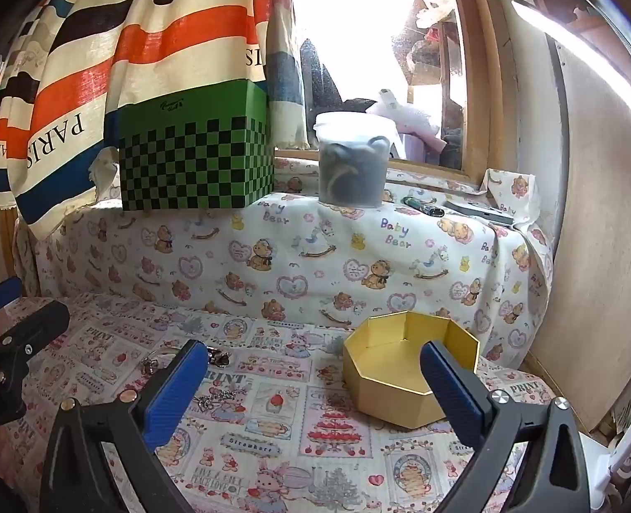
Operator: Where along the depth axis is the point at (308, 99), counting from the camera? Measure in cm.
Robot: 59.2
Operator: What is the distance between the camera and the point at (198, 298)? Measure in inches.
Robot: 12.2
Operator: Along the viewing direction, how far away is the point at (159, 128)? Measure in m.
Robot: 0.212
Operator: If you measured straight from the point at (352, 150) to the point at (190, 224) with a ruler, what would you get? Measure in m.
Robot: 0.202
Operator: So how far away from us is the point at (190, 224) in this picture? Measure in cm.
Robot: 27.3
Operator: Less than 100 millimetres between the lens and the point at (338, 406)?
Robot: No.
